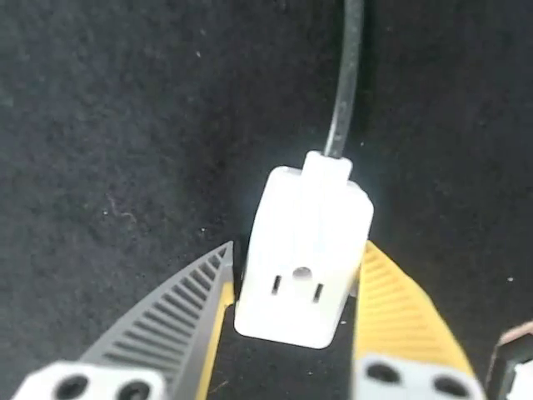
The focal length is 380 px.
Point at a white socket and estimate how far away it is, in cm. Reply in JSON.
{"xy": [312, 217], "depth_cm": 10.1}
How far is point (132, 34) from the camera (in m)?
0.098
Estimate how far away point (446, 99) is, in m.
0.105
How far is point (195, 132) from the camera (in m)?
0.108
